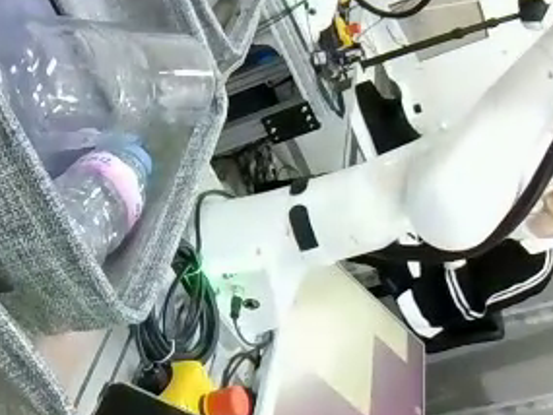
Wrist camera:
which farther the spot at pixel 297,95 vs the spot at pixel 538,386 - the spot at pixel 538,386
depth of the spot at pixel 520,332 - 3.37 m
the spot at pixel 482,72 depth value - 3.19 m
